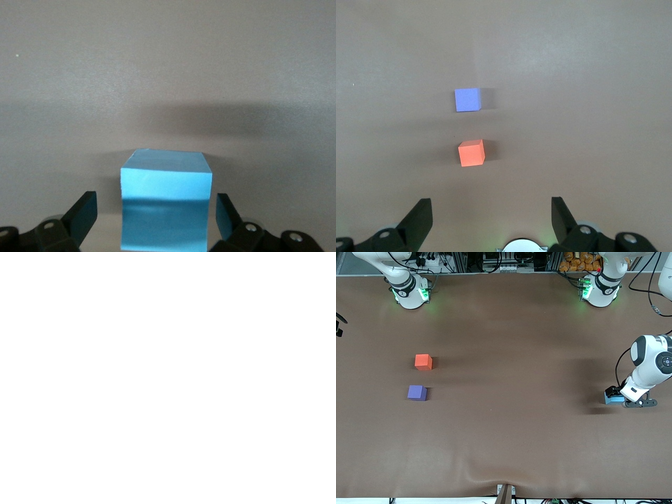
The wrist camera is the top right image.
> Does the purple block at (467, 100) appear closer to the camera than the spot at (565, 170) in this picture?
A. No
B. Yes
B
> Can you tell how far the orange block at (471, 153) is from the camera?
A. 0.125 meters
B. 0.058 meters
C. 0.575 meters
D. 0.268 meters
C
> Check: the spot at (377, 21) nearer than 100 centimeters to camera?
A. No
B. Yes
B
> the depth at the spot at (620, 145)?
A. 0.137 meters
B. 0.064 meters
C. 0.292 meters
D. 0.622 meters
D
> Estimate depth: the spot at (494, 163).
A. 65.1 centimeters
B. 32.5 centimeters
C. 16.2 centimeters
A
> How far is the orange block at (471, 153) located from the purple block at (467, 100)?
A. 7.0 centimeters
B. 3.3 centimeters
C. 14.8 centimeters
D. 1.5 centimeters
C
